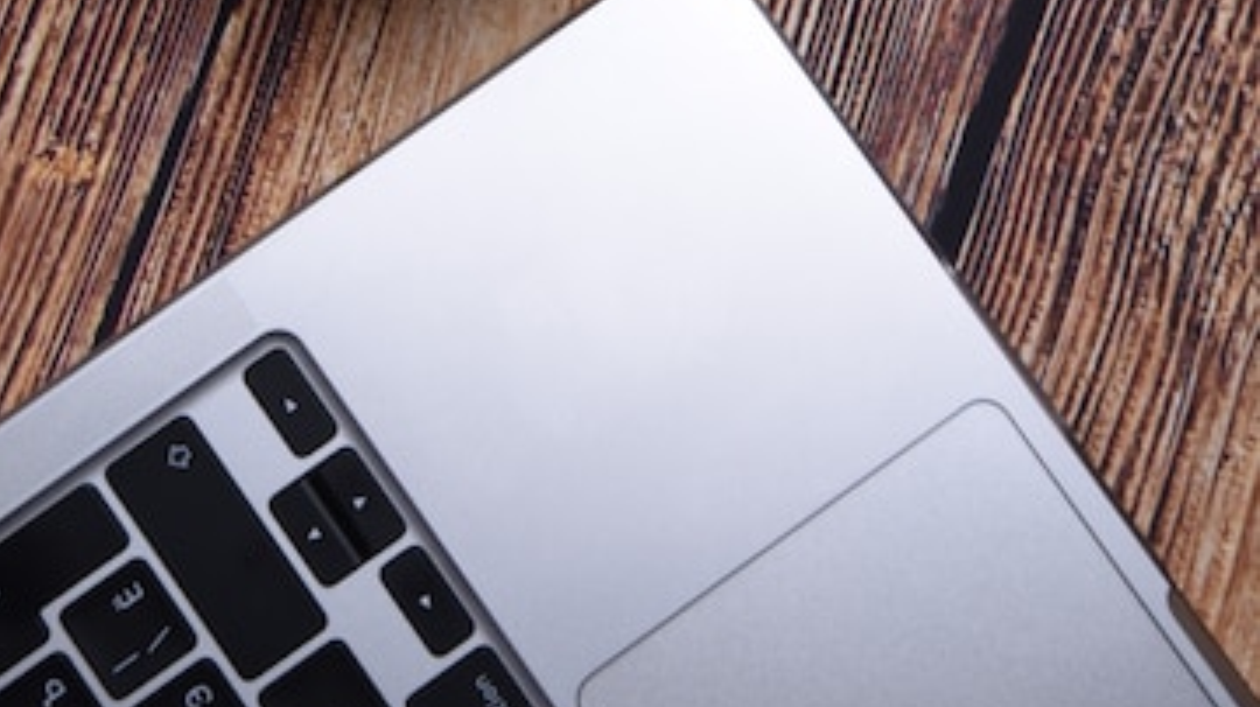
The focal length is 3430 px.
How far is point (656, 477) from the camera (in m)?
0.502
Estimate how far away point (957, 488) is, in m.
0.502
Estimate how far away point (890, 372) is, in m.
0.504
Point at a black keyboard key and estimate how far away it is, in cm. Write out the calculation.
Location: (215, 547)
Endpoints: (145, 442), (288, 656)
Apparent size = sqrt((288 - 145)^2 + (656 - 442)^2) = 257 px
True size ≈ 3.7 cm
Distance = focal length * true size / apparent size = 3430 * 3.7 / 257 = 49.4 cm
